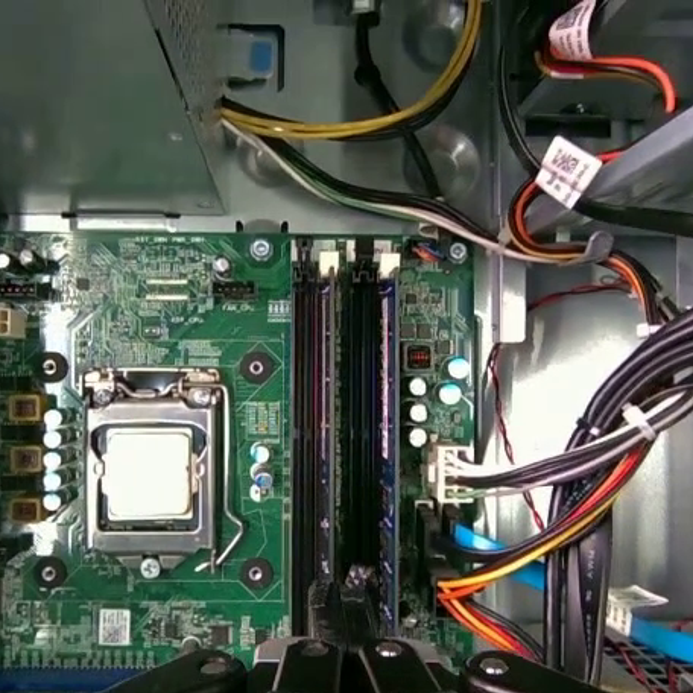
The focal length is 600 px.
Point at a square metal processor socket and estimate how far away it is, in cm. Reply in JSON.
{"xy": [146, 482], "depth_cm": 21.5}
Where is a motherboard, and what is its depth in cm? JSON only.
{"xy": [107, 447], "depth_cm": 21.6}
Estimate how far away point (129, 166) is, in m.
0.179
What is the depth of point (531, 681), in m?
0.098
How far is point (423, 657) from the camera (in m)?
0.109
